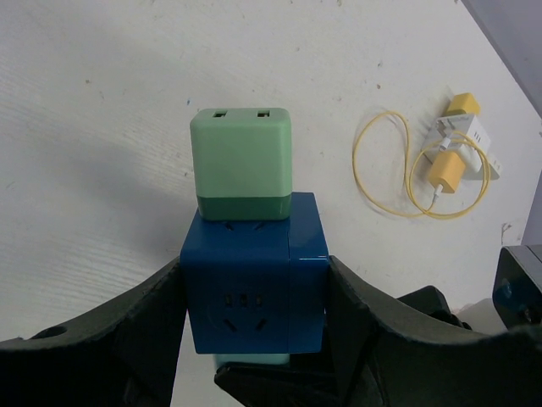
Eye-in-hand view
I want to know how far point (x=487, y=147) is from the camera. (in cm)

Somewhere near 45.7 cm.

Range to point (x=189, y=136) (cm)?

Somewhere near 29.3 cm.

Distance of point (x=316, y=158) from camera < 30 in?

Yes.

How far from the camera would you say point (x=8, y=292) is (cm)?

Point (x=8, y=292) sits about 23.4 cm away.

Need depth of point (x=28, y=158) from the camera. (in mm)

That's 232 mm.

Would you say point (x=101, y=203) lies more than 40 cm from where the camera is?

No.

